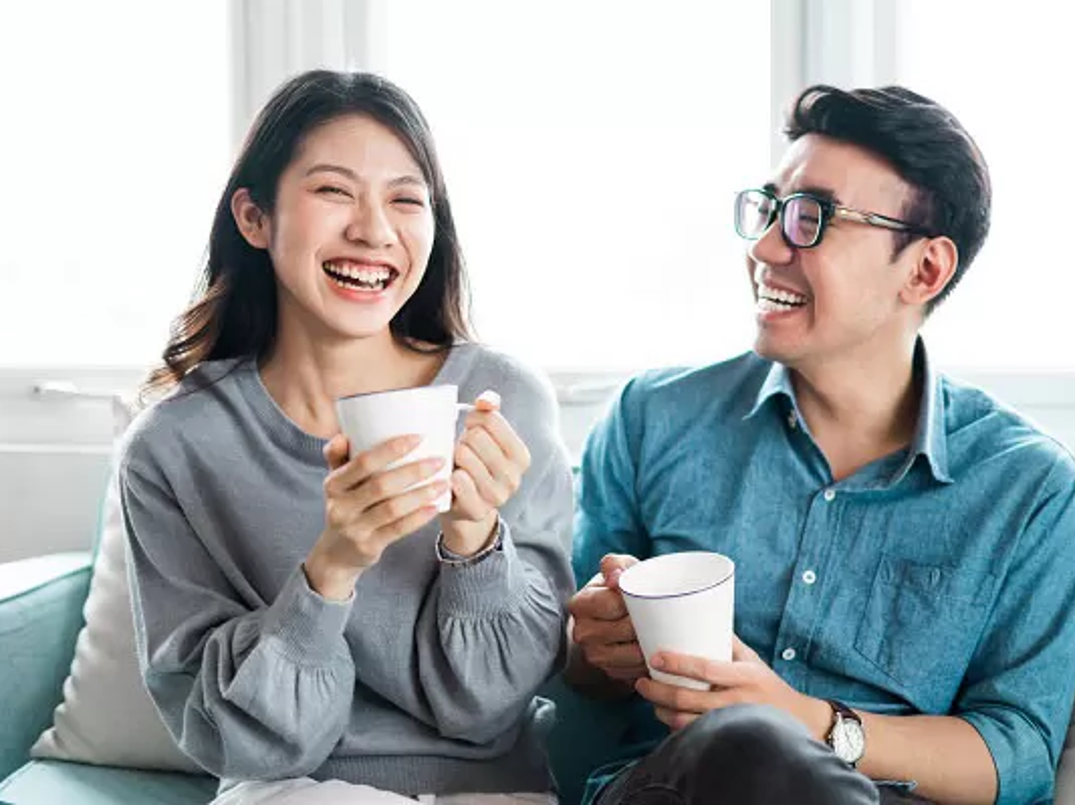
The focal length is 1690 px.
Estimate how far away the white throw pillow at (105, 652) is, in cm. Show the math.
Edge pixels: (109, 475), (192, 772)
Actual size ≈ 31.9 cm
Size in pixels = sqrt((192 - 109)^2 + (772 - 475)^2) = 308 px
Distance from the camera = focal length * actual size / size in pixels = 1690 * 31.9 / 308 = 175.0 cm
